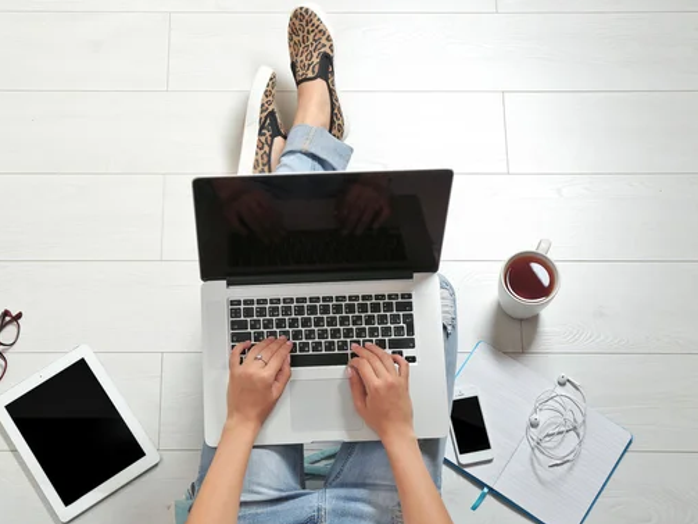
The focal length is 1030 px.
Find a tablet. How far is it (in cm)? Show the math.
Position in the image: (75, 432)
Edge pixels: (36, 373), (111, 492)
Size in the image = √((111 - 36)² + (492 - 373)²) = 141 px
Actual size ≈ 23.5 cm
Depth = focal length × actual size / size in the image = 1030 × 23.5 / 141 = 171.7 cm
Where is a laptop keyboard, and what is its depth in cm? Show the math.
Position in the image: (328, 324)
Edge pixels: (229, 321), (414, 327)
Size in the image = √((414 - 229)² + (327 - 321)²) = 185 px
Actual size ≈ 26.6 cm
Depth = focal length × actual size / size in the image = 1030 × 26.6 / 185 = 148.1 cm
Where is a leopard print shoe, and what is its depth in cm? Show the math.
Position in the image: (315, 59)
Edge pixels: (297, 7), (342, 139)
Size in the image = √((342 - 297)² + (139 - 7)²) = 139 px
Actual size ≈ 24.1 cm
Depth = focal length × actual size / size in the image = 1030 × 24.1 / 139 = 178.6 cm
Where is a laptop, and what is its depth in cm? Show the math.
Position in the image: (324, 291)
Edge pixels: (310, 174), (340, 438)
Size in the image = √((340 - 310)² + (438 - 174)²) = 266 px
Actual size ≈ 37.9 cm
Depth = focal length × actual size / size in the image = 1030 × 37.9 / 266 = 146.8 cm
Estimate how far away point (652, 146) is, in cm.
181.7
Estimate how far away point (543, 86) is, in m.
1.84
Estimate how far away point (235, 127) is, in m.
1.83
